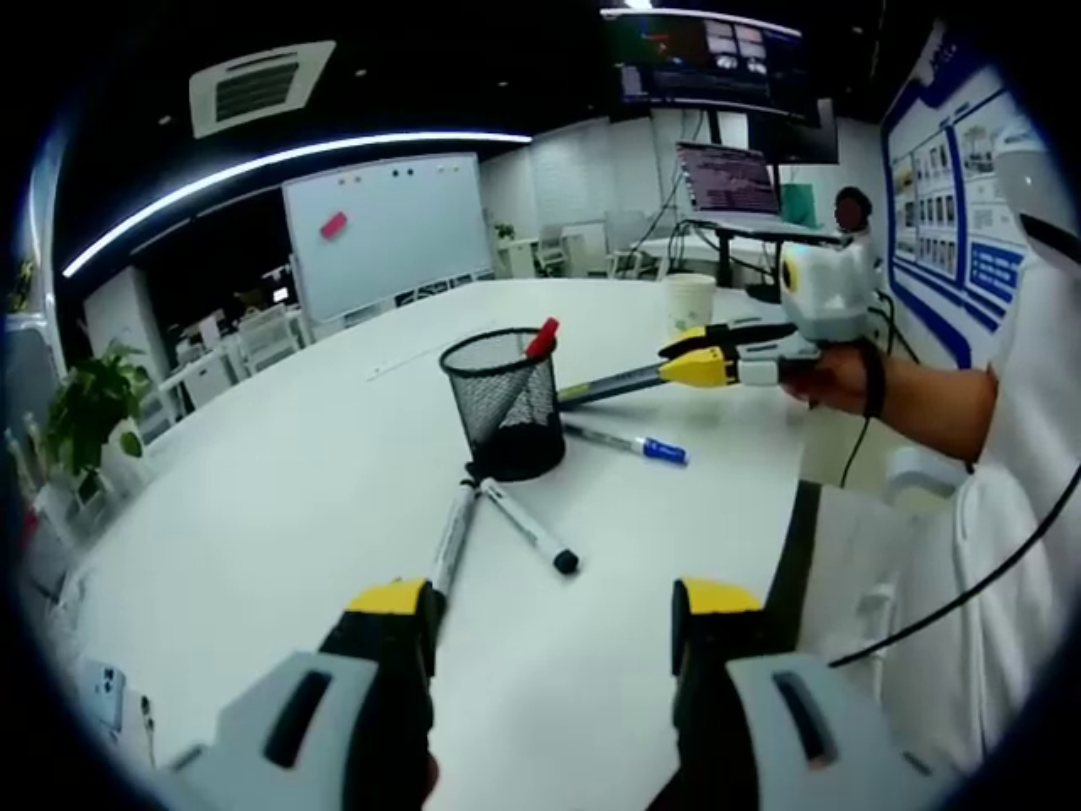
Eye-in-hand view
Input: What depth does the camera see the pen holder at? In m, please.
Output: 0.235 m
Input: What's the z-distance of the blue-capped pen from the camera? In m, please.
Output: 0.276 m
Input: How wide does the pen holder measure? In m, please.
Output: 0.073 m
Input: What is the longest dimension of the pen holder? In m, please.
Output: 0.125 m
